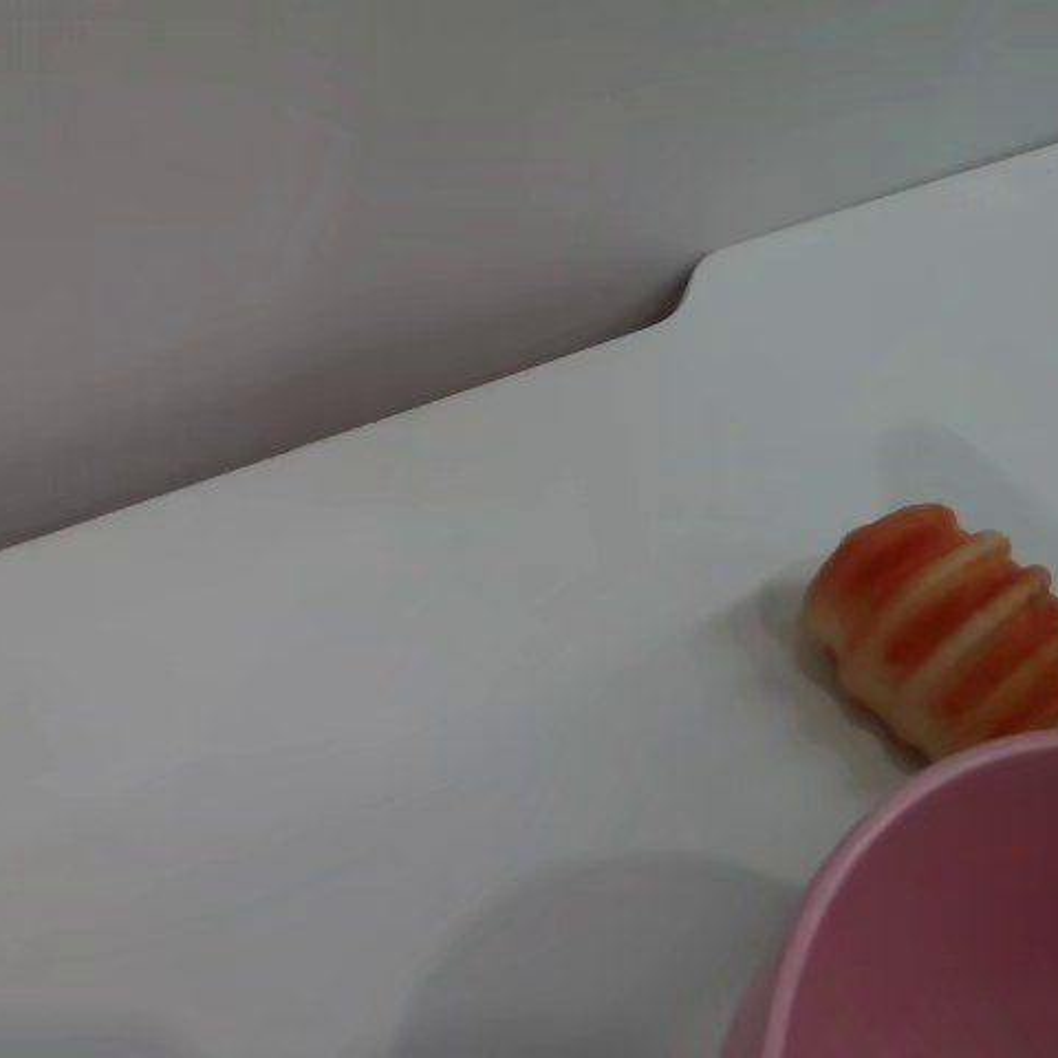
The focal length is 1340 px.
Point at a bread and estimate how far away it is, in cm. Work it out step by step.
Pixel: (948, 629)
Opposite edges: (878, 721), (1026, 566)
Size in the image = sqrt((1026 - 878)^2 + (721 - 566)^2) = 214 px
Real size: about 5.3 cm
Distance from the camera = focal length * real size / size in the image = 1340 * 5.3 / 214 = 33.2 cm
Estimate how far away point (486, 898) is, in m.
0.295
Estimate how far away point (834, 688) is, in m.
0.358
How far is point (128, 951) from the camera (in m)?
0.272
